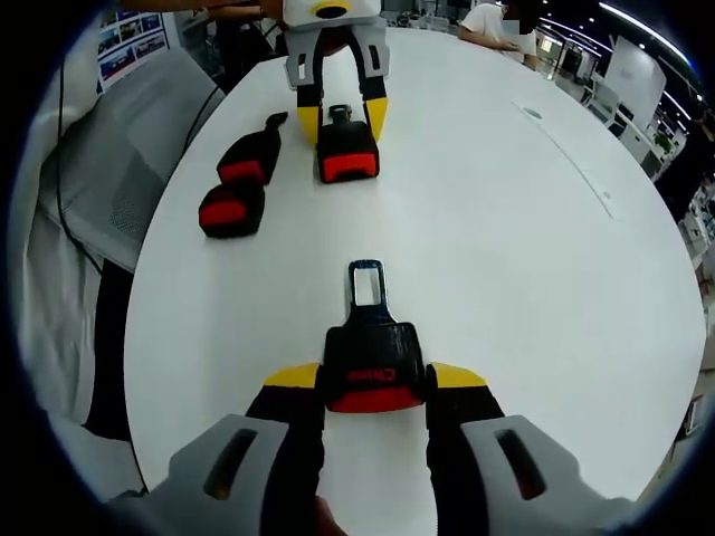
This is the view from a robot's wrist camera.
> Does the surface at (412, 344) lie beyond 5 centimeters of the camera? Answer yes or no.
Yes.
> Nearer to camera: the surface at (534, 211), or the surface at (491, 275)?
The surface at (491, 275).
> Does the surface at (494, 115) appear closer to the camera than the surface at (269, 78) in this picture? Answer yes or no.
Yes.
> Quick one: depth of the surface at (306, 292)? Roughly is fine.
~16 centimeters.
> What distance is there between the surface at (491, 275) and the surface at (494, 115)? Roughly is fine.
~33 centimeters.
